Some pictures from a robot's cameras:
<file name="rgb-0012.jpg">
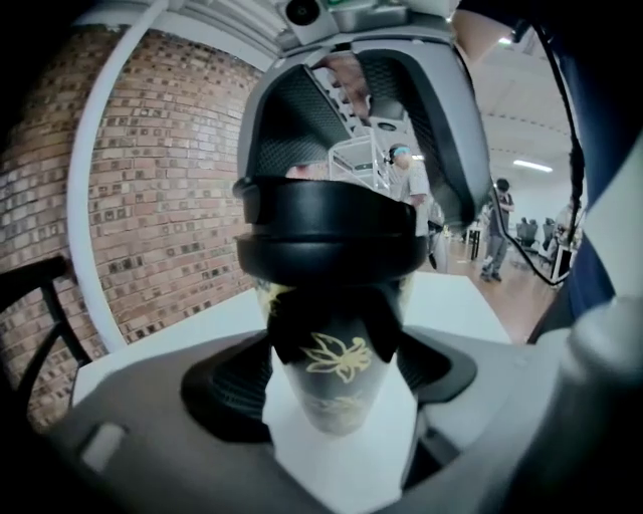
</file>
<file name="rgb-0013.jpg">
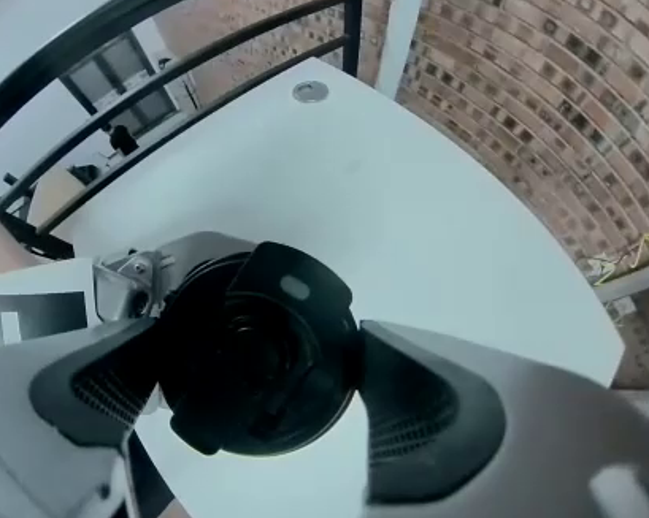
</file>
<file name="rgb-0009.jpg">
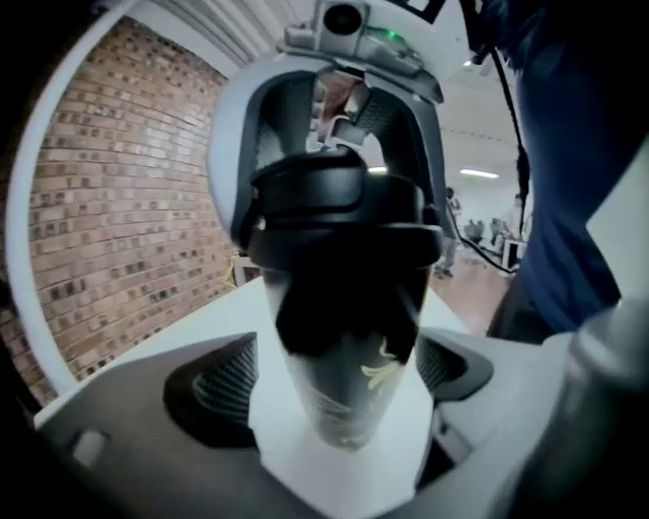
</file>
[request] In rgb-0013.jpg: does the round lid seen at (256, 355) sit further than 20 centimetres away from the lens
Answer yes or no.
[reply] No.
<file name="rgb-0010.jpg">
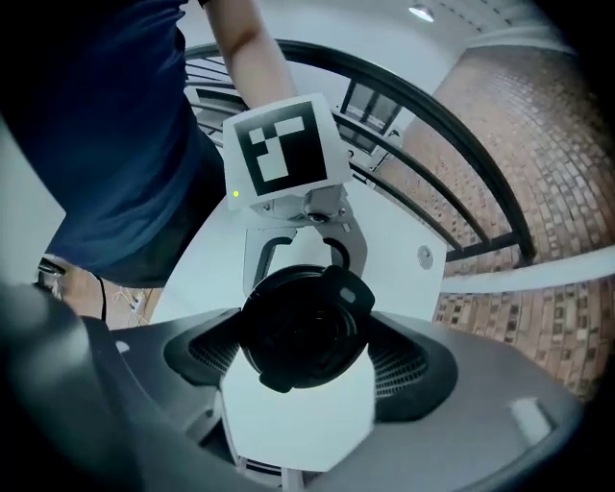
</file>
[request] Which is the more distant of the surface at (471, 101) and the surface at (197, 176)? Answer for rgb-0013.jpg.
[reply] surface at (471, 101)
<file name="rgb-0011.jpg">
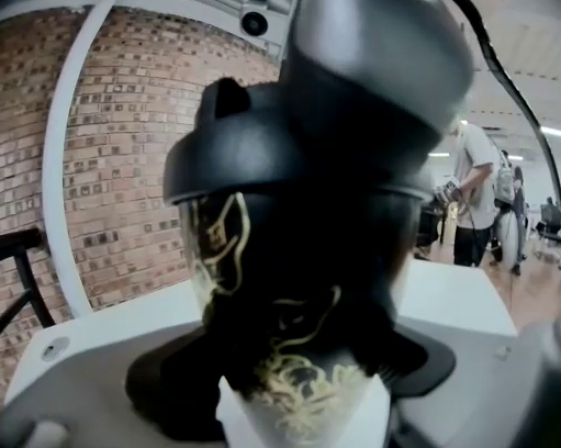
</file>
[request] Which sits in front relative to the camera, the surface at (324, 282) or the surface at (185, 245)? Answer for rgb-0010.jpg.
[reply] surface at (324, 282)
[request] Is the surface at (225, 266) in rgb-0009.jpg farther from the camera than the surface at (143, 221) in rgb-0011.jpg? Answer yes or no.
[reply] Yes.
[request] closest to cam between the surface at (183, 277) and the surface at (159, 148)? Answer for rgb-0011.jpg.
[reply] surface at (159, 148)
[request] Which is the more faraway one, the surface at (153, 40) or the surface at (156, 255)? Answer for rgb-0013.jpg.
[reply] surface at (153, 40)
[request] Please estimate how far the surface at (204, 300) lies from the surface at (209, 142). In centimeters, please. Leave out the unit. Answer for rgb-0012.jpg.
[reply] 98.0
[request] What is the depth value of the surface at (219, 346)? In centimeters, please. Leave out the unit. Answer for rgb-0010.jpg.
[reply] 6.7
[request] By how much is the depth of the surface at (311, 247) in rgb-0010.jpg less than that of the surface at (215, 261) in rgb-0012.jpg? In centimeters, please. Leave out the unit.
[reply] 52.7
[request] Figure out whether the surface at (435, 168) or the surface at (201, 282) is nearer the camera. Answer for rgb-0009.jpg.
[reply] surface at (435, 168)
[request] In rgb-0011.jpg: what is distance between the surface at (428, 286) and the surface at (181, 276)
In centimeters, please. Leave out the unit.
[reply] 111.0
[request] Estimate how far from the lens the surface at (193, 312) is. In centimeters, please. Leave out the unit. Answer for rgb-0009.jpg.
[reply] 74.7
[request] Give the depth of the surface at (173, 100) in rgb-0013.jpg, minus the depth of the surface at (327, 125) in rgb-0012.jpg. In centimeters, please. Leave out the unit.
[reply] 291.2
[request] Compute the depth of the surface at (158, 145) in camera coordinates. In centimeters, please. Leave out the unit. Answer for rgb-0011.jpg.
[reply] 75.3
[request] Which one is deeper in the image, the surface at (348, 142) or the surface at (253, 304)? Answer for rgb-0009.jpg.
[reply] surface at (253, 304)
